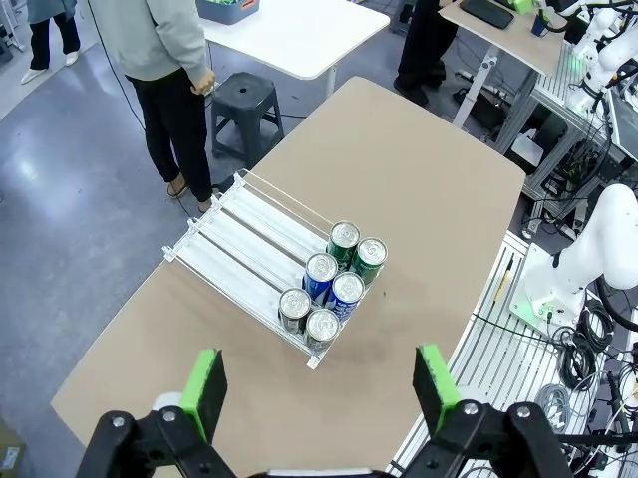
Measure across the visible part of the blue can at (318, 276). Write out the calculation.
True size ~ 4.5 cm
Endpoints: (305, 271), (331, 282)
Apparent size = sqrt((331 - 305)**2 + (282 - 271)**2) = 28 px
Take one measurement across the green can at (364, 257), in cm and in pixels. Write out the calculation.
True size ~ 5.0 cm
Endpoints: (355, 252), (381, 267)
Apparent size = sqrt((381 - 355)**2 + (267 - 252)**2) = 30 px
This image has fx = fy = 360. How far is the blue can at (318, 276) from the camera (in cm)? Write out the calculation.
Depth = focal length * true size / apparent size = 360 * 4.5 / 28 = 57.9 cm
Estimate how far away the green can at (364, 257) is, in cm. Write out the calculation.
Depth = focal length * true size / apparent size = 360 * 5.0 / 30 = 60.0 cm
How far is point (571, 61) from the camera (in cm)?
164.5
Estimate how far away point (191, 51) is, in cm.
89.7
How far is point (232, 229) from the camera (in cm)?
74.4
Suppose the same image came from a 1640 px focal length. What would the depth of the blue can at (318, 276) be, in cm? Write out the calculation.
Depth = focal length * true size / apparent size = 1640 * 4.5 / 28 = 263.6 cm
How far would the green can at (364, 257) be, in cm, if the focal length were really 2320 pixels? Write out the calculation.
Depth = focal length * true size / apparent size = 2320 * 5.0 / 30 = 386.7 cm
